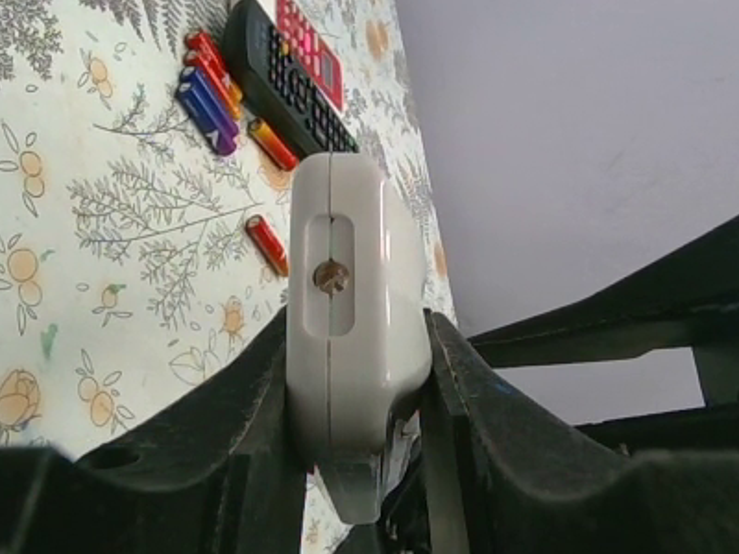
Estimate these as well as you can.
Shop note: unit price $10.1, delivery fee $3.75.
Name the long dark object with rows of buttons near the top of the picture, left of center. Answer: a black remote control
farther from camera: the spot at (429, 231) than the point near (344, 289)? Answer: yes
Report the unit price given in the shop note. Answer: $10.1
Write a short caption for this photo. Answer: A gripper holds a glossy white object above a patterned tablecloth with small household items on it.
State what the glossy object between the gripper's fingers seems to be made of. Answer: hard plastic
